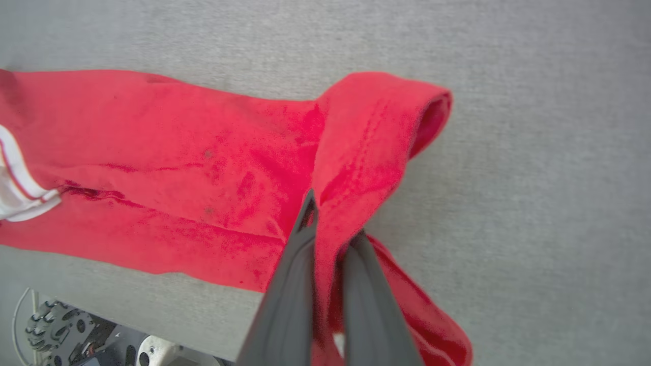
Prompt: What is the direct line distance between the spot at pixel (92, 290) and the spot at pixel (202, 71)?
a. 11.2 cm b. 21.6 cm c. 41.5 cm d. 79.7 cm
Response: b

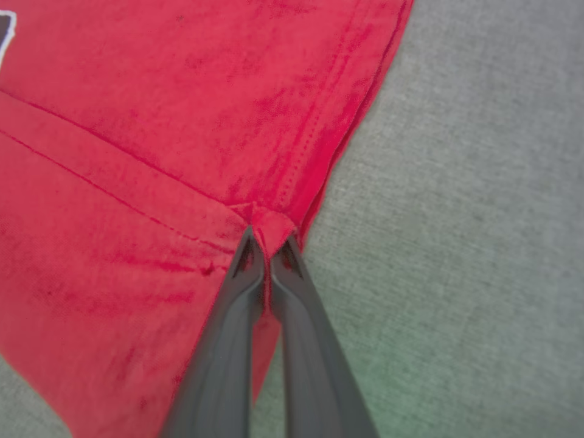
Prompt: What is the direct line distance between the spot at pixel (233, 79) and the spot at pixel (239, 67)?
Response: 0.6 cm

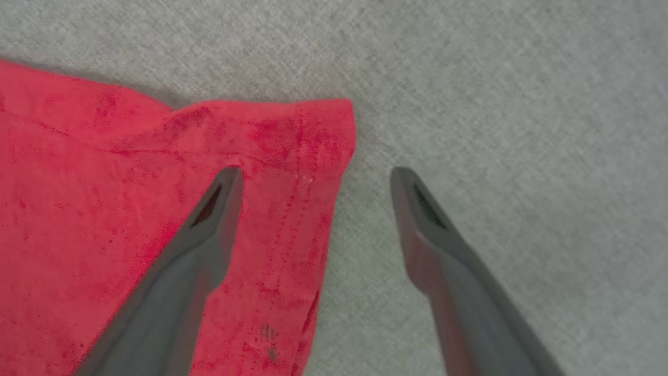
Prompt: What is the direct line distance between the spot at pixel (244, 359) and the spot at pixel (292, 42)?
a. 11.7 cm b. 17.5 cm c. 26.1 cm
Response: a

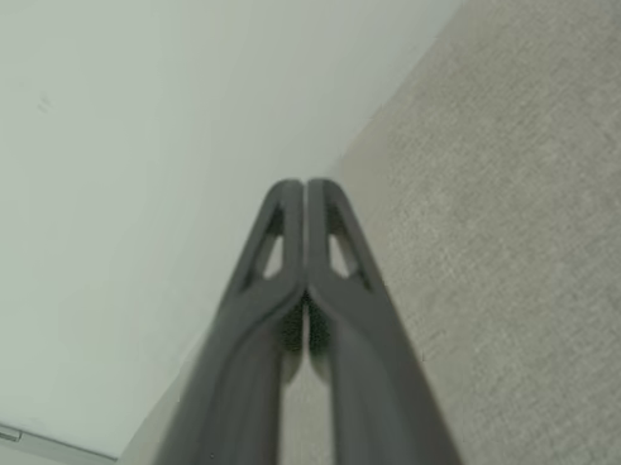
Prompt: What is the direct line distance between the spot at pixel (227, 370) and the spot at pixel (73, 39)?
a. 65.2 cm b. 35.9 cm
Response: a

